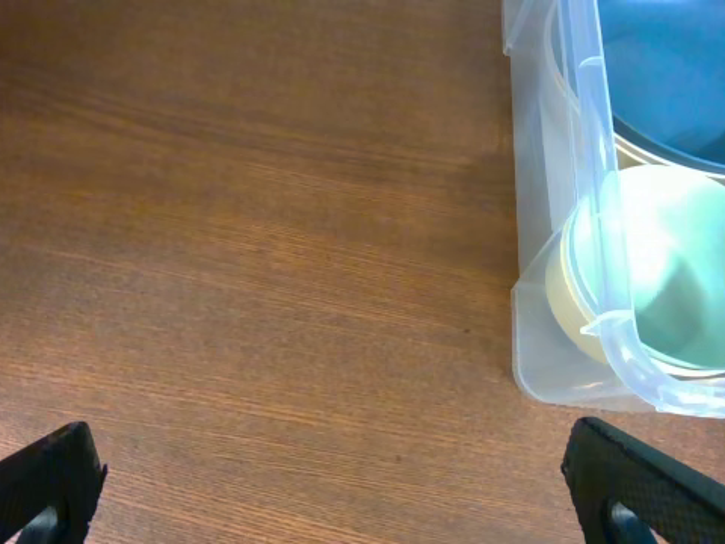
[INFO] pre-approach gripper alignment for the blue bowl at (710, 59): 0.285 m right, 0.056 m up
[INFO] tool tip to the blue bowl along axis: 0.337 m
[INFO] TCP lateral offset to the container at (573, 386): 0.135 m right
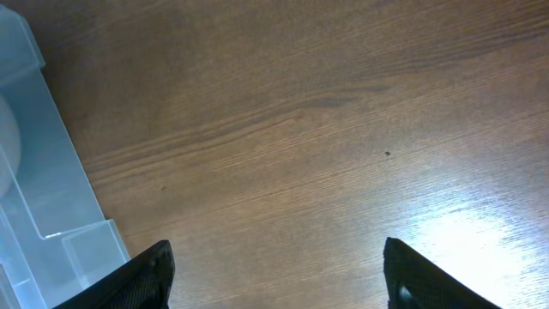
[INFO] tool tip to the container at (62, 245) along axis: 0.195 m
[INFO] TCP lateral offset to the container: 0.267 m left
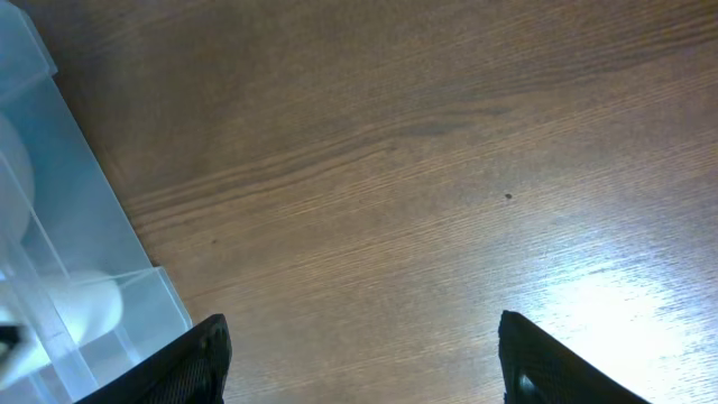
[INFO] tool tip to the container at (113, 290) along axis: 0.198 m
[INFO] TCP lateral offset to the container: 0.227 m left
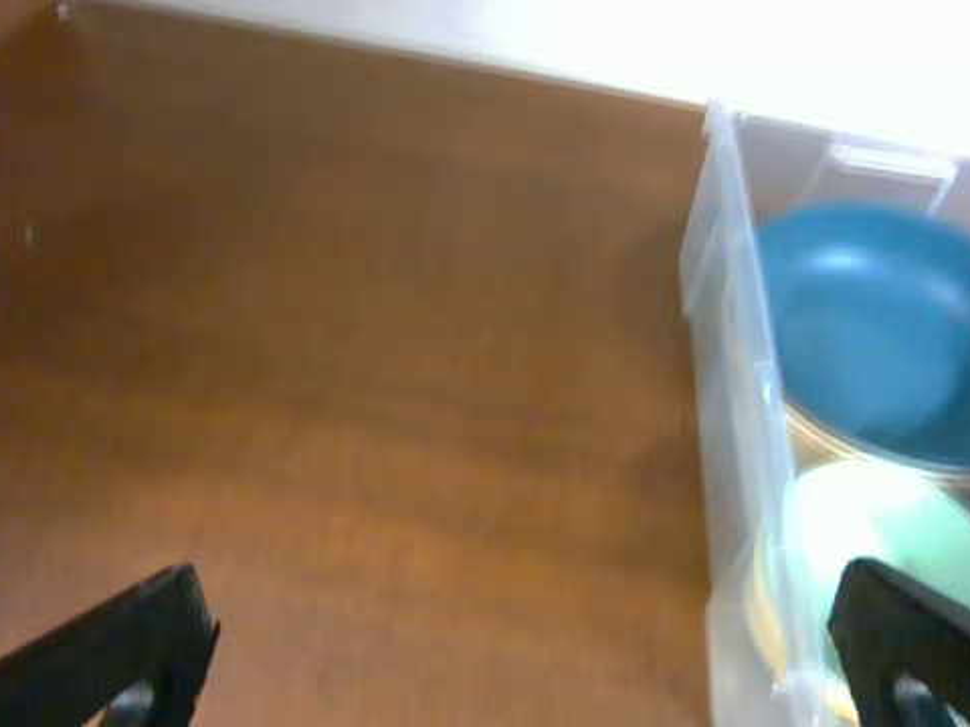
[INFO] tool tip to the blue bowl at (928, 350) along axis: 0.328 m
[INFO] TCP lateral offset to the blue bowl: 0.268 m right
